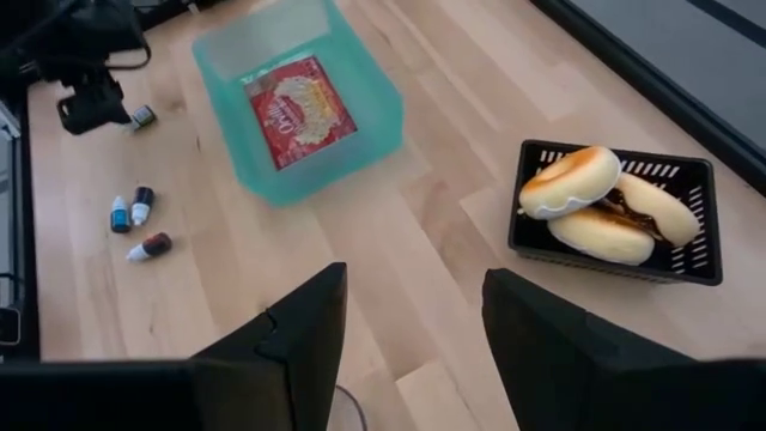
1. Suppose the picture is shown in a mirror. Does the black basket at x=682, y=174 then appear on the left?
yes
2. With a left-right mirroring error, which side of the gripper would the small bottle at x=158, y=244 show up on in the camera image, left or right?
right
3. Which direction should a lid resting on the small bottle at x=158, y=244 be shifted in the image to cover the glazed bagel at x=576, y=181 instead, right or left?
right
